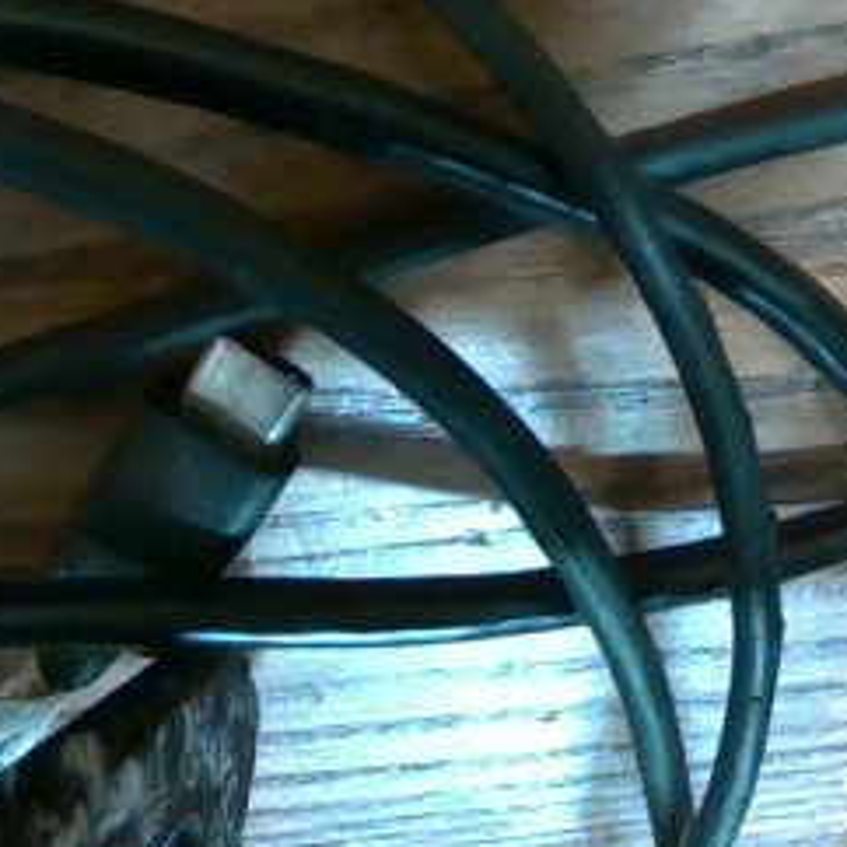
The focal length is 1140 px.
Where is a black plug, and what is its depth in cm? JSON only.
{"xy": [197, 467], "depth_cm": 8.4}
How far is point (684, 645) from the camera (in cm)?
10.6
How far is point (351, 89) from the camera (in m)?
0.07
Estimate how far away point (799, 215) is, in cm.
8.7
